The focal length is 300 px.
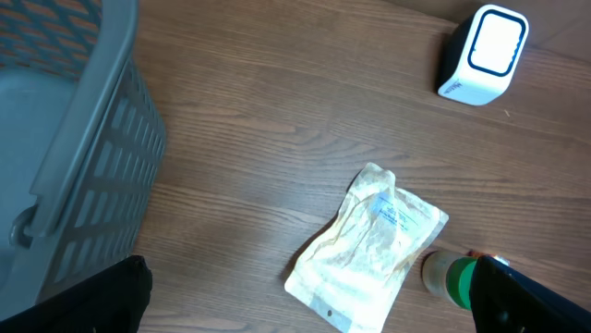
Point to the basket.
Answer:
[65, 139]

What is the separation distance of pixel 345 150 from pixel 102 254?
1.097 ft

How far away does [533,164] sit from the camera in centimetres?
50.8

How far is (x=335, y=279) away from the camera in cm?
40.8

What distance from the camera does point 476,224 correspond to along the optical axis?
0.477 metres

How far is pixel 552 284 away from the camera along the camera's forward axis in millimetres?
482

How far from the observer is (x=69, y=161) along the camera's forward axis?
15.3cm

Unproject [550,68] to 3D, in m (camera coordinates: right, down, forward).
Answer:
(0.462, -0.179, 0.539)

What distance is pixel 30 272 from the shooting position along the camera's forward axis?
0.156m

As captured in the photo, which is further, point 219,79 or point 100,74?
point 219,79

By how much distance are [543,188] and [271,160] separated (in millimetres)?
462

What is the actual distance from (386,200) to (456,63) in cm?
23.4

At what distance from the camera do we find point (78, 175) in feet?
0.541

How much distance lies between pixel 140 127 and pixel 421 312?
1.479ft

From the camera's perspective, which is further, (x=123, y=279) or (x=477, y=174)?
(x=477, y=174)

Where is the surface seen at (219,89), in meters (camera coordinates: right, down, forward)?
(-0.115, -0.117, 0.447)

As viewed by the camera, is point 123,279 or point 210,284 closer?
point 123,279

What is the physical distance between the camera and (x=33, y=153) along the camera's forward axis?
377 millimetres
